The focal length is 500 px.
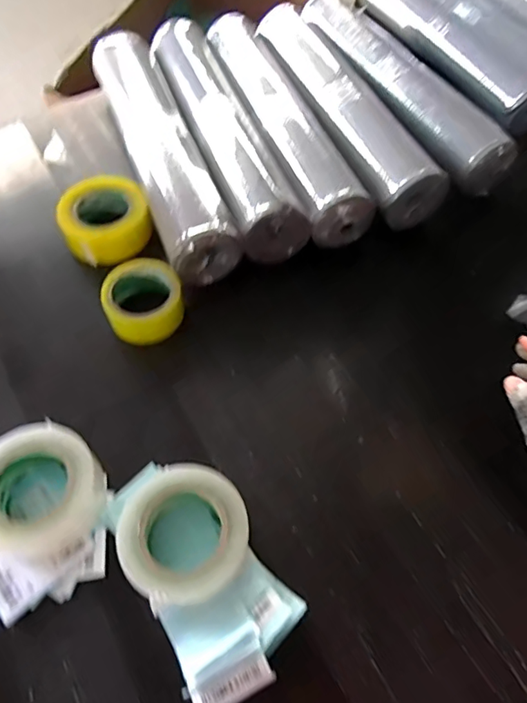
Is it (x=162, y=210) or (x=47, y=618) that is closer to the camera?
(x=47, y=618)

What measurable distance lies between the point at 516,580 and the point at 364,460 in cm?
19.1

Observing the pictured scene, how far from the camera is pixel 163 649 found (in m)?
0.463

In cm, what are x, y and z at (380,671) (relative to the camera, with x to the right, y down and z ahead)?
(10.9, 29.8, 46.5)

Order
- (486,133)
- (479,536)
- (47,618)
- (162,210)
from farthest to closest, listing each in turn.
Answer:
(486,133), (162,210), (479,536), (47,618)

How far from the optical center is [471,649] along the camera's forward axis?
476mm

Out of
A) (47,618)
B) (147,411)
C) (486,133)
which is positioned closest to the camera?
(47,618)

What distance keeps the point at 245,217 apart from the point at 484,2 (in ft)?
2.557

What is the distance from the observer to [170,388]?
607 mm

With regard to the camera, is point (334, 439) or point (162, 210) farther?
point (162, 210)

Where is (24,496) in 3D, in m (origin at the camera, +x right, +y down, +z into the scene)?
(-0.255, 0.154, 0.532)

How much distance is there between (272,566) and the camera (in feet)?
1.657

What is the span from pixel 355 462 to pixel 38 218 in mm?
594

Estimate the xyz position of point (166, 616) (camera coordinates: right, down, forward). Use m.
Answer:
(-0.093, 0.255, 0.479)

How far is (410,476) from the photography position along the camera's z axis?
561mm

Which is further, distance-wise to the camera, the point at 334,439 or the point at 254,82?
the point at 254,82

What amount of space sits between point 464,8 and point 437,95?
33.2 cm

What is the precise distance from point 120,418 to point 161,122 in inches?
18.18

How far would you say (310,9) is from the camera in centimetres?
96.8

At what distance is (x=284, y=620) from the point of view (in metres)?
0.459

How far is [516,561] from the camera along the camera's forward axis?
20.47 inches

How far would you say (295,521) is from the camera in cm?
53.0

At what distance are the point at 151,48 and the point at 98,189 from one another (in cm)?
33.2
